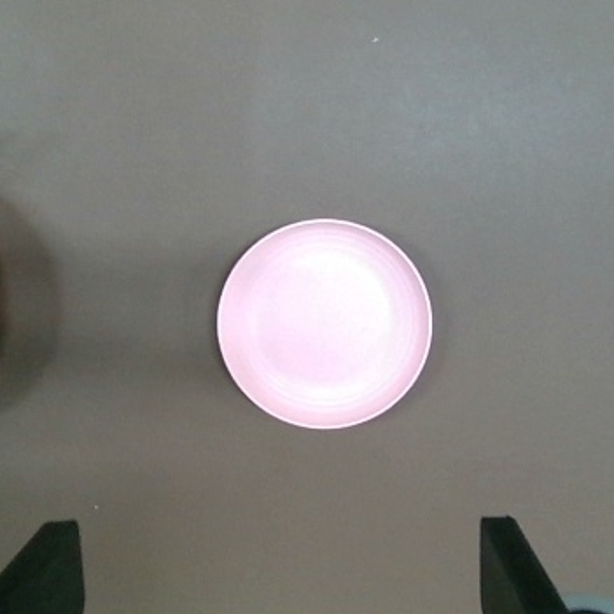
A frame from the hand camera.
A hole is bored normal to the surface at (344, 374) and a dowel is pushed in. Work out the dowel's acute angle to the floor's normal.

~2 degrees

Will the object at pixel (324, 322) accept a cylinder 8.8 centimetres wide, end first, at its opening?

yep

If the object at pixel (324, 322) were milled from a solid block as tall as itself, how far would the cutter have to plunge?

~1.3 centimetres

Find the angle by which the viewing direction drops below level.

~79 degrees

